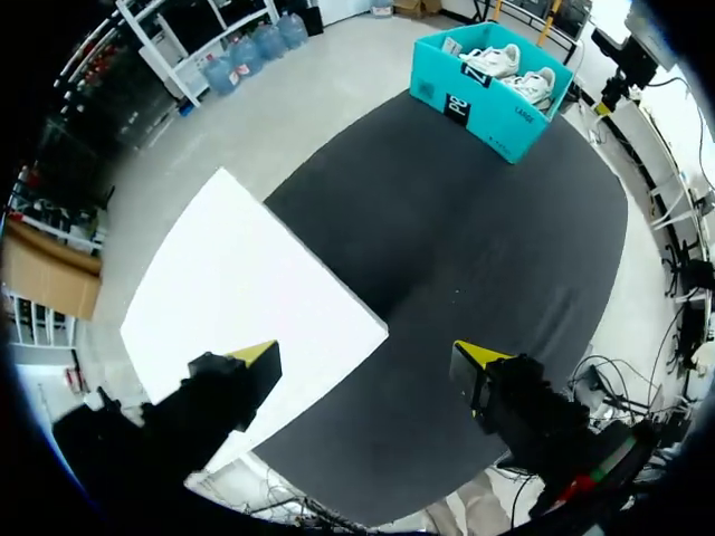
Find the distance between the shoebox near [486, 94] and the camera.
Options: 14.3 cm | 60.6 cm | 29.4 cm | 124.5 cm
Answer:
29.4 cm
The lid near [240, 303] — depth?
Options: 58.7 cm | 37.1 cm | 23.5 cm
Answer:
23.5 cm
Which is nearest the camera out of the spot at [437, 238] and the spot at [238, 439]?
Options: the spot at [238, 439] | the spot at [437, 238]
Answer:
the spot at [238, 439]
